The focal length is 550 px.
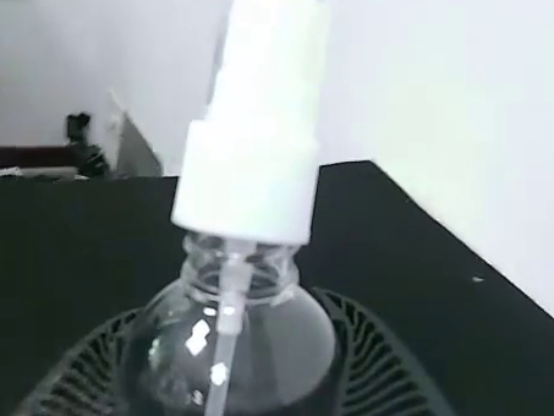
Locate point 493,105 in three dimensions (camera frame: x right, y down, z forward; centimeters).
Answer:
(16.8, -7.9, 43.9)

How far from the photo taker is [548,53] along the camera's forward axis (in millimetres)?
390

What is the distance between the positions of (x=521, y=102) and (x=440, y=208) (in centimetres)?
11.5

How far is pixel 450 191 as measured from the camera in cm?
48.4

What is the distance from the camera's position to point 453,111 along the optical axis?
47.0cm

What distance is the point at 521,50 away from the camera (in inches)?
16.09

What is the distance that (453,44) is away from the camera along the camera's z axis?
0.46m

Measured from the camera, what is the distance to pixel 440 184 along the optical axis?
0.49m

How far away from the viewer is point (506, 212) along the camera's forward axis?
442 mm

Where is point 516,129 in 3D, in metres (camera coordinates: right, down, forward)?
(0.180, -0.059, 0.425)

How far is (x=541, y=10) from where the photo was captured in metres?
0.39

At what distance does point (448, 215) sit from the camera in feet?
1.60

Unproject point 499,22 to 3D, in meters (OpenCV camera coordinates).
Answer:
(0.165, -0.138, 0.421)
